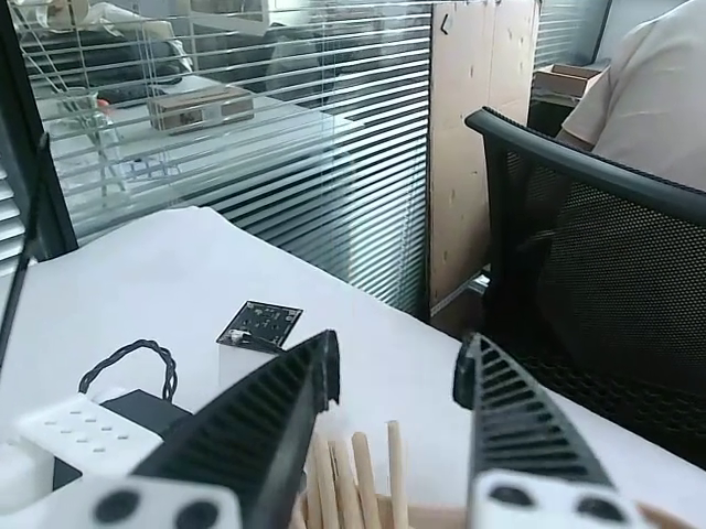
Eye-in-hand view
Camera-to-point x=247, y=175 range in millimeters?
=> 803 mm
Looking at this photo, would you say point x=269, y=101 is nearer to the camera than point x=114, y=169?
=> Nope
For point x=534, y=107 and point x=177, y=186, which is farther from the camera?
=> Point x=534, y=107
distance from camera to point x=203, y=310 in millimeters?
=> 517 mm
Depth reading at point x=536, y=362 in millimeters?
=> 667 mm
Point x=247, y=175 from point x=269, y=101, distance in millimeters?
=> 121 mm
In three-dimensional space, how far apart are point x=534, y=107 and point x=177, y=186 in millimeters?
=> 1011 mm
